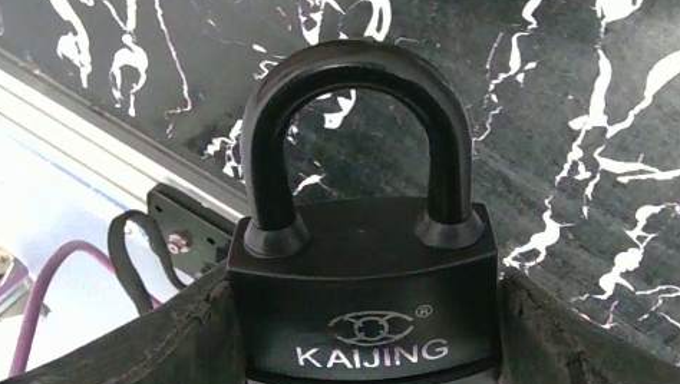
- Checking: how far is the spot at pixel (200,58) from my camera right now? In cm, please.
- About 30.0 centimeters
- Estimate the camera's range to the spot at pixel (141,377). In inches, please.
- About 3.3 inches
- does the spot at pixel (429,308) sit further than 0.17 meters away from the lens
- No
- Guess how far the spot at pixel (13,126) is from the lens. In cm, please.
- About 44.2 centimeters
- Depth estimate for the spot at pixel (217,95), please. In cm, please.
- About 31.1 centimeters
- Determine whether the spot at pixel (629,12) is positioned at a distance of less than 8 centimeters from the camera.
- No
